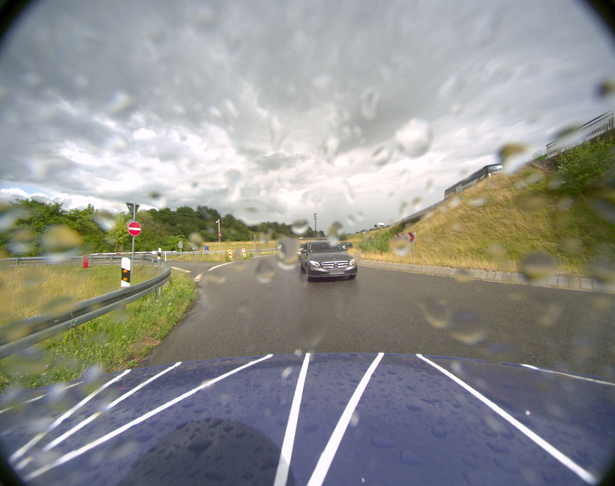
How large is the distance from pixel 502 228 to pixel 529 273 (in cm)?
567

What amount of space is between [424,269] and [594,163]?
9.18m

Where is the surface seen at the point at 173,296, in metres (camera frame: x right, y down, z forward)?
(-3.62, 1.38, 5.79)

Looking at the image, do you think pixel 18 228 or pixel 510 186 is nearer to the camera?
pixel 510 186

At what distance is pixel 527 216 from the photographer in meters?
10.9

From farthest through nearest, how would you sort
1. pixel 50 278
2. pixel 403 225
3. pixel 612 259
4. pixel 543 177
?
1. pixel 403 225
2. pixel 543 177
3. pixel 50 278
4. pixel 612 259

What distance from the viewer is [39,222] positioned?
30.5 meters

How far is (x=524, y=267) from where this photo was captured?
798 cm

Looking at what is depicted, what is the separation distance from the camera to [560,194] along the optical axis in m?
11.0

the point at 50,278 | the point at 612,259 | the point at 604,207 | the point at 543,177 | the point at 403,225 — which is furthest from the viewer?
the point at 403,225

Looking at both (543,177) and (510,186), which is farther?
(510,186)

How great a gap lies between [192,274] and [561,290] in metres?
14.1

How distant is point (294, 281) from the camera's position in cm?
870

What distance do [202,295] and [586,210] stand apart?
16483 millimetres

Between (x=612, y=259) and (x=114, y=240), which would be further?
(x=114, y=240)

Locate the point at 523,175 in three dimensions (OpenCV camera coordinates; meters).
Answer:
(13.62, -4.46, 13.71)

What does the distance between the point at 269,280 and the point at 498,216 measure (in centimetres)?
1303

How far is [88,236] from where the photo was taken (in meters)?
32.3

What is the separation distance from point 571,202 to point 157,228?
49.8 meters

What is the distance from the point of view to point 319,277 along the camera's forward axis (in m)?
7.59

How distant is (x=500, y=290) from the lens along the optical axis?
624 cm

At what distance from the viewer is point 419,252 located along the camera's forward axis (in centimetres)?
1376

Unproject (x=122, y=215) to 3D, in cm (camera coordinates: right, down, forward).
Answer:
(-2767, -448, 3202)
